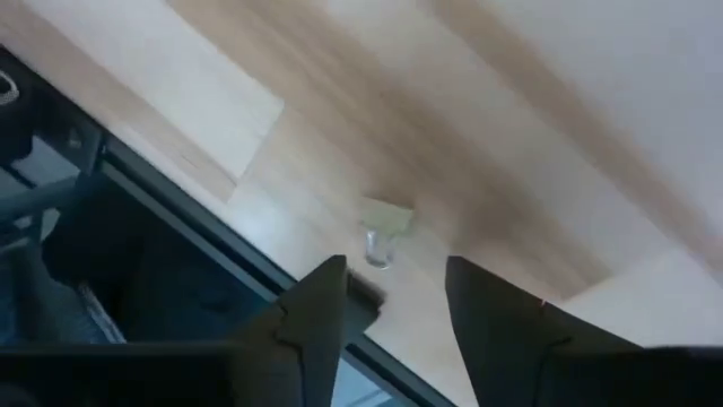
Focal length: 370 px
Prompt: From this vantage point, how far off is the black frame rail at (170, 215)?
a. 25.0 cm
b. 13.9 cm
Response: b. 13.9 cm

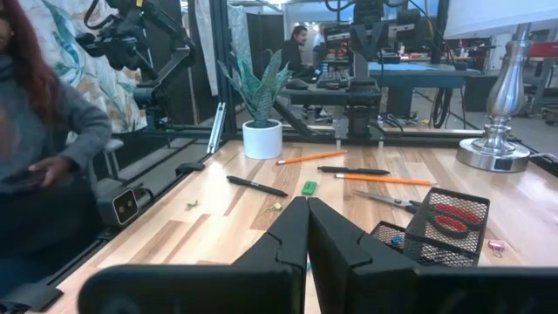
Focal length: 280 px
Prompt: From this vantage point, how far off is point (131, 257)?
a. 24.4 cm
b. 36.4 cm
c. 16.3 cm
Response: b. 36.4 cm

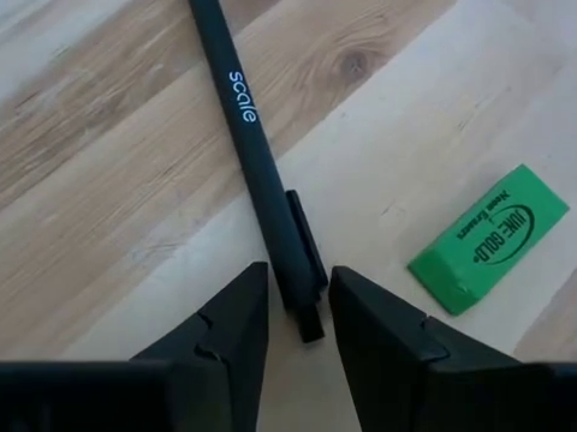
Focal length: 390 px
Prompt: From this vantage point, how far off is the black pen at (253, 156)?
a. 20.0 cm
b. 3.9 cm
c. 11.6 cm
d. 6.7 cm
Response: c. 11.6 cm

